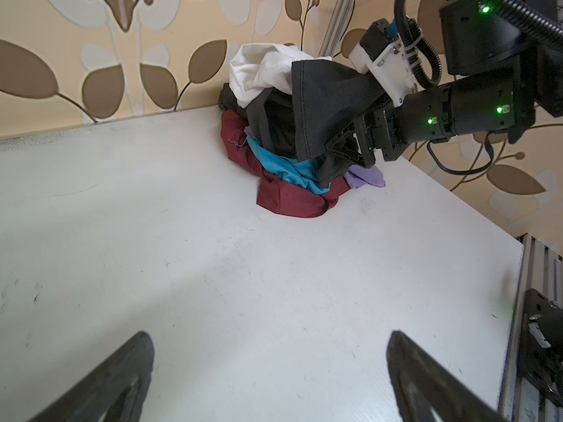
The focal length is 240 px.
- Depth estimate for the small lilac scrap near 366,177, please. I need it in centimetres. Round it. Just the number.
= 54
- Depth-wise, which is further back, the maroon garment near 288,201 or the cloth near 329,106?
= maroon garment
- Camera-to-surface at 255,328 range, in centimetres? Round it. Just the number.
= 28
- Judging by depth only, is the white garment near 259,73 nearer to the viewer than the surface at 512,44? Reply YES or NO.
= NO
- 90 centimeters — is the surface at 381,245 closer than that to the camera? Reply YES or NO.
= YES
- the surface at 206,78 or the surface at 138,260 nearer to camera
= surface at 138,260
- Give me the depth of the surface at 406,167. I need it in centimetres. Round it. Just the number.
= 66
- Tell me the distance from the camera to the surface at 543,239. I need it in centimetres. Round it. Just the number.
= 60
